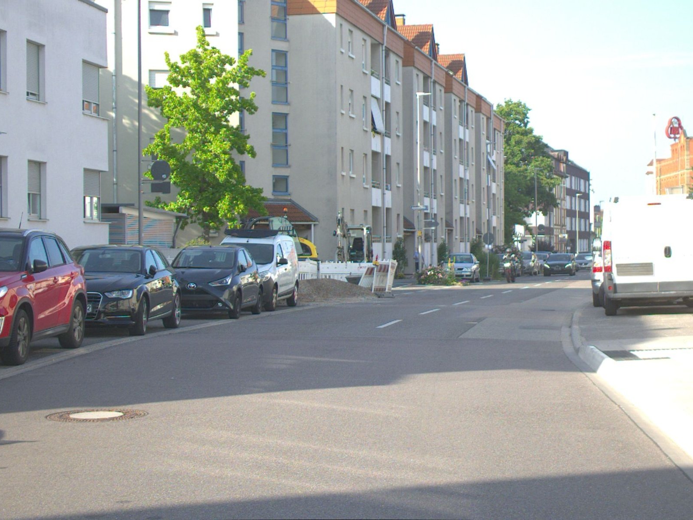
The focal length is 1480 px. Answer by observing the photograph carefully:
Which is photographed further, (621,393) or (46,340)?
(46,340)

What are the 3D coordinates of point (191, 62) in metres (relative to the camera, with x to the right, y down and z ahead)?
(-6.37, -8.06, 60.84)

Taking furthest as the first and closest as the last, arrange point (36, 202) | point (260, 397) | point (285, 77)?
point (285, 77) > point (36, 202) > point (260, 397)

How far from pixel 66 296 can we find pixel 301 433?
810cm

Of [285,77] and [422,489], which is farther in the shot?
[285,77]

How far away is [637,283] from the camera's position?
28388mm

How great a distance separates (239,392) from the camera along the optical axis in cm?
1424

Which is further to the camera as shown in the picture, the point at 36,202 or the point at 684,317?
the point at 36,202

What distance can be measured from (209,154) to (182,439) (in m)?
47.2

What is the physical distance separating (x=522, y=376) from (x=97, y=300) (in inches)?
263

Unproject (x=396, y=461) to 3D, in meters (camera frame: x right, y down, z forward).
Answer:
(0.33, 1.32, 9.81)

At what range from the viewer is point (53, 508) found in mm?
8293

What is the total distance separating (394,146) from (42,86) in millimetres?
42827

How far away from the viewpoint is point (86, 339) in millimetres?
19844

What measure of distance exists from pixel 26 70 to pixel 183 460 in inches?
963

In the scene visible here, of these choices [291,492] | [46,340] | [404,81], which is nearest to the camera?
[291,492]

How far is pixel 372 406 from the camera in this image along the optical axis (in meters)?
13.1

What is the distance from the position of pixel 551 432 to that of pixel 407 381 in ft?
13.4

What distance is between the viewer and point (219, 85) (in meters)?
57.6

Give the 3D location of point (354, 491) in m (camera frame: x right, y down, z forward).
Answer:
(0.05, 1.36, 8.79)

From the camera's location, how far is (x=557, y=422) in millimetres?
12198

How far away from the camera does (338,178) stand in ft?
217

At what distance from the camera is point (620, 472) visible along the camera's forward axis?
9542mm
